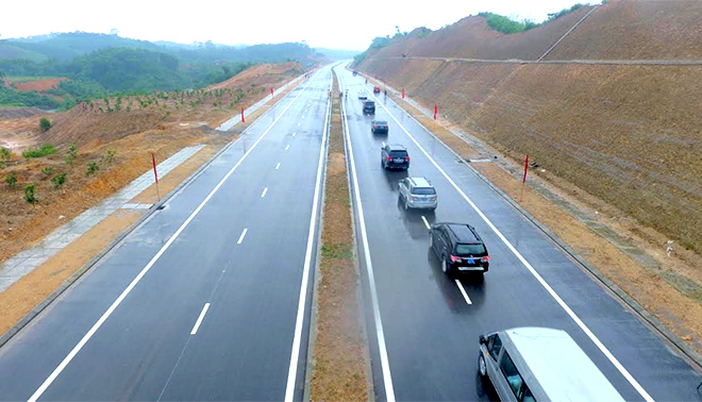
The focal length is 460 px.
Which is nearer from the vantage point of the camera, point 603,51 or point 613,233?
point 613,233

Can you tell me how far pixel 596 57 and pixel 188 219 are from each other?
37955 mm

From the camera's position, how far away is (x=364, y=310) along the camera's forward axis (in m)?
14.1

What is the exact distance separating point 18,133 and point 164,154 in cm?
3791

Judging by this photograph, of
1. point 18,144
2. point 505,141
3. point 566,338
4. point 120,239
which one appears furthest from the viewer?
point 18,144

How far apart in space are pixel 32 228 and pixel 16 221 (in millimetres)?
991

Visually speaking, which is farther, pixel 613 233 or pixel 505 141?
pixel 505 141

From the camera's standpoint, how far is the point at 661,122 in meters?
25.5

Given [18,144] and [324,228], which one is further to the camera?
[18,144]

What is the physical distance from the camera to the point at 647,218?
68.1 ft

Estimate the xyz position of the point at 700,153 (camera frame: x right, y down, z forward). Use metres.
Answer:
(16.29, -2.21, 21.62)

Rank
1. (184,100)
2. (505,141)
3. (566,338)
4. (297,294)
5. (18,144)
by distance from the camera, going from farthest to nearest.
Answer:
1. (184,100)
2. (18,144)
3. (505,141)
4. (297,294)
5. (566,338)

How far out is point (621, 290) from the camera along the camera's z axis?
50.4ft

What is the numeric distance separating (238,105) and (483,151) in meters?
38.2

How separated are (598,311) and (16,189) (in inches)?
1078

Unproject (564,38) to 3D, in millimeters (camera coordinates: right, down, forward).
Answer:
(24050, -18293, 52312)

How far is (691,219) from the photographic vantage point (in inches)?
748

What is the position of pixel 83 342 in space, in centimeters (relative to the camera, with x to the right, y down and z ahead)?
(-717, 381, 1244)

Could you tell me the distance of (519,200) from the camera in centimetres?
2459

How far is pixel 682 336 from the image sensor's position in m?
12.9

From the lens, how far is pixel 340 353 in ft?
39.0

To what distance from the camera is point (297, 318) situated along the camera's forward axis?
13617 mm

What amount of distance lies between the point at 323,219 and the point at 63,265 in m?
10.4
